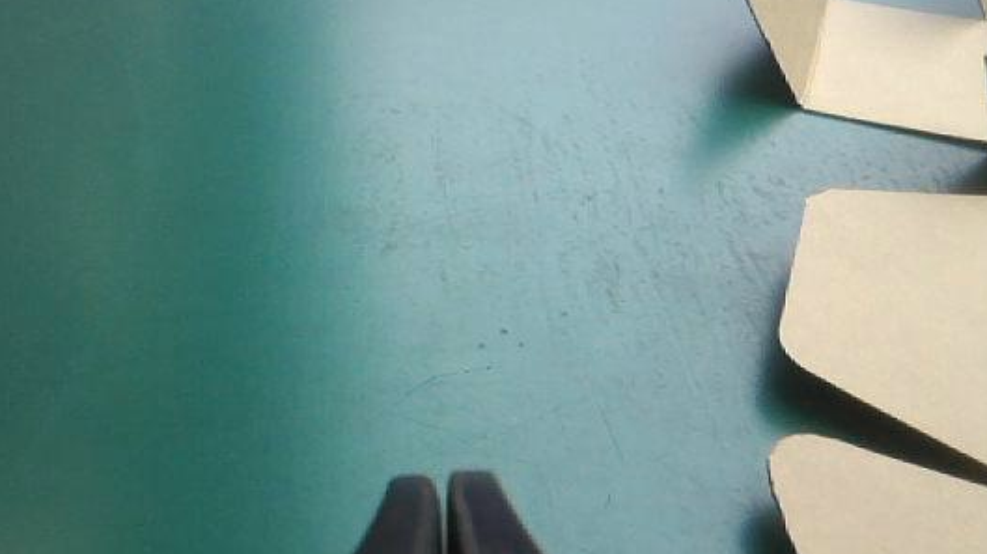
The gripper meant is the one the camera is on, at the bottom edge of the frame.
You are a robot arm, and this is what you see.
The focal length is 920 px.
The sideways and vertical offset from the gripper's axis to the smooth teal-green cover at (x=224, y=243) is 10.0 centimetres left and 6.1 centimetres down.
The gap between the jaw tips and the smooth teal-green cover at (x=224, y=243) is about 34.9 centimetres.
